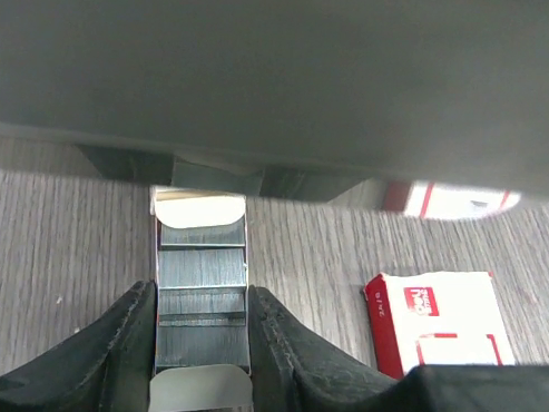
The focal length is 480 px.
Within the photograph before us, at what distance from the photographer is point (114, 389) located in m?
0.079

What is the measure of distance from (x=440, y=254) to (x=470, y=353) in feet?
0.520

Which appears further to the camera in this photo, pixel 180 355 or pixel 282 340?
pixel 180 355

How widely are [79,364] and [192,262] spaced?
0.078m

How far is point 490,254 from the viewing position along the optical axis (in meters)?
0.192

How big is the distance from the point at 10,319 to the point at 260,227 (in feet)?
0.290

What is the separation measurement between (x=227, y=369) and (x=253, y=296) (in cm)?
3.9

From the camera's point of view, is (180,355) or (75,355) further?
(180,355)

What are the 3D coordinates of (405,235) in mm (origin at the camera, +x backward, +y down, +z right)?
(-187, 11, 48)

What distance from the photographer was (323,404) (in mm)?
51

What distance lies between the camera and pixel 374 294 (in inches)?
6.48

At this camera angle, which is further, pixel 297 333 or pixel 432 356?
pixel 297 333

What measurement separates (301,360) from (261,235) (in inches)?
3.93

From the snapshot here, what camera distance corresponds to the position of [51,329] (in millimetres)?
141

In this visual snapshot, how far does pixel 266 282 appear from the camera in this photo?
166mm

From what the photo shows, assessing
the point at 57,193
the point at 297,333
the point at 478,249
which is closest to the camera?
the point at 297,333

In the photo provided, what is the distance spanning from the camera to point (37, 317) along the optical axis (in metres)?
0.141

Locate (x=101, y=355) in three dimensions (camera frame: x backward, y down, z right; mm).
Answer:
(-73, 24, -27)

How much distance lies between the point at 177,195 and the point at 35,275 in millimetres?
54

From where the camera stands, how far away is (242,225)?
5.97 inches

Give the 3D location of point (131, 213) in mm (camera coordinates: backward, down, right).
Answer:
(-165, 3, -50)

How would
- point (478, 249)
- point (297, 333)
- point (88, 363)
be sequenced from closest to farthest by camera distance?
point (88, 363) → point (297, 333) → point (478, 249)

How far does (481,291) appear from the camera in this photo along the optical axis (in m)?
0.164
